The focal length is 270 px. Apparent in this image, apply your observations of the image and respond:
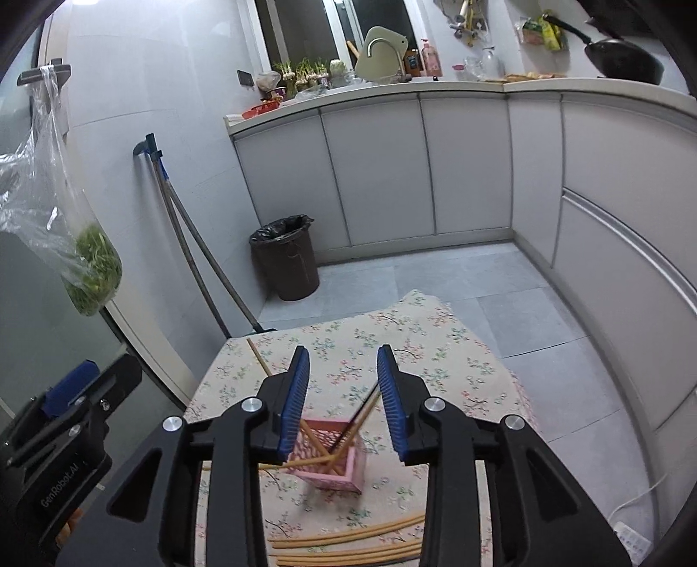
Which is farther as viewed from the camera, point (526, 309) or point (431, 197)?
point (431, 197)

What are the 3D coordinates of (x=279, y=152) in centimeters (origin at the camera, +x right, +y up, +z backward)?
(-27.1, 57.0, -101.0)

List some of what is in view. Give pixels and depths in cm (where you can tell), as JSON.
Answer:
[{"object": "dark bin", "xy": [287, 257], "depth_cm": 102.6}, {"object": "pink lattice holder", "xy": [355, 469]}, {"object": "flowered tablecloth", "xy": [417, 349], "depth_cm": 45.3}, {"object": "mop", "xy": [180, 231], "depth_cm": 56.5}]

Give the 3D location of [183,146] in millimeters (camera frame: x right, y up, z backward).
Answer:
(-523, 461, -670)

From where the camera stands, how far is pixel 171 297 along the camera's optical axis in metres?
0.62

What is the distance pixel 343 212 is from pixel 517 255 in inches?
33.10

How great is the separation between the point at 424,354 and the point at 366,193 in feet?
2.75

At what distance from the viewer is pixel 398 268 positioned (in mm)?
1186

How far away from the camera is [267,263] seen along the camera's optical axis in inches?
41.39

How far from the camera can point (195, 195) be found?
75.2cm

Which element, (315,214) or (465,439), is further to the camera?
(315,214)

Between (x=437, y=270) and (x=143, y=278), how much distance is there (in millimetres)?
1066

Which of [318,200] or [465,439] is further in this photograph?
[318,200]

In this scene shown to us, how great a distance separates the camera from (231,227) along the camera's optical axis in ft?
3.15

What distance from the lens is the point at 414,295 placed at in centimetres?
59.1

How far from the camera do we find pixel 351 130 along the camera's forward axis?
0.94 meters

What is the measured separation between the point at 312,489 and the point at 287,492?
36mm

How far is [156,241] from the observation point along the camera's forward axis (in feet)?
1.88
